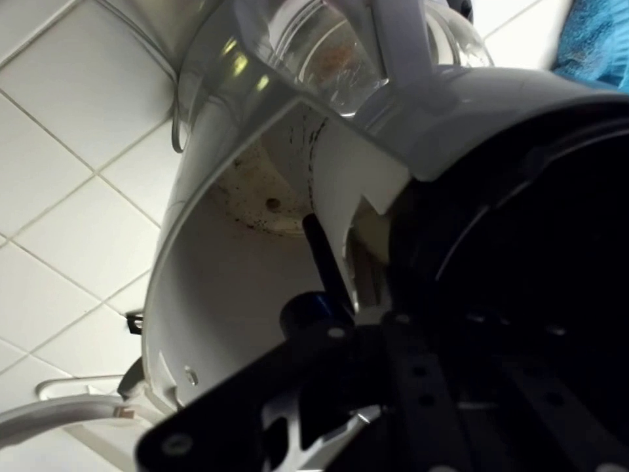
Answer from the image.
> Guess how far the spot at pixel (5, 359) is from the lens. A rough figure will do.
It's roughly 548 millimeters from the lens.
> Which of the spot at pixel (181, 130) and the spot at pixel (468, 423) is at the greater distance from the camera?
The spot at pixel (181, 130) is farther.
> In three-dimensional space, how far apart are the spot at pixel (102, 337) and the spot at pixel (99, 134)? A rough figure will do.
It comes to 251 millimeters.
> Depth reading at the spot at pixel (102, 337)? A rough figure will do.
Estimated at 557 millimeters.
> Depth reading at the spot at pixel (106, 49)? A rough figure will do.
386 millimeters, roughly.
